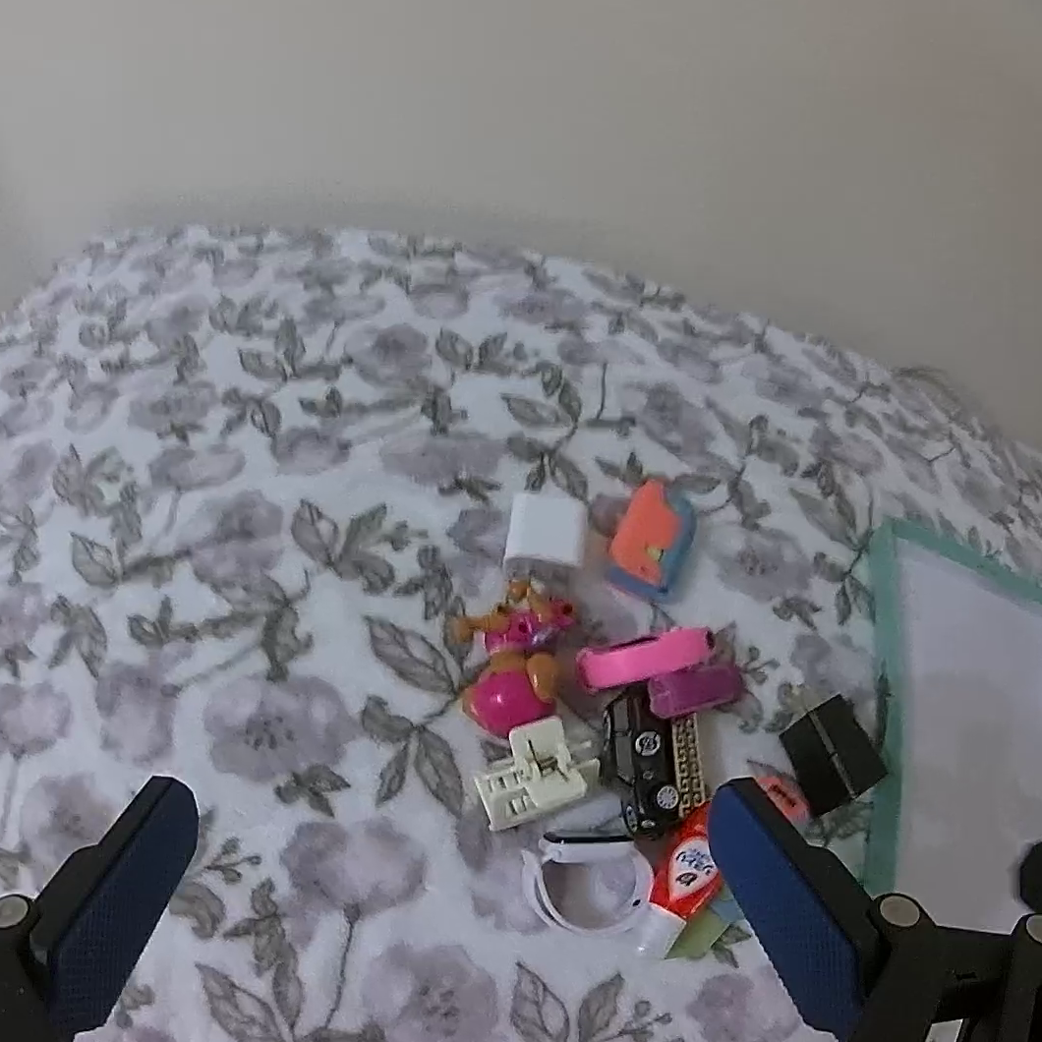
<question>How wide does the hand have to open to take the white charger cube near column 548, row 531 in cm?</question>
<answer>roughly 4.2 cm</answer>
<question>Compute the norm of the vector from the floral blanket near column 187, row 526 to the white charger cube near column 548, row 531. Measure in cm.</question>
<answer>roughly 21.7 cm</answer>
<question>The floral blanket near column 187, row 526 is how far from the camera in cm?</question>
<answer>roughly 34.8 cm</answer>
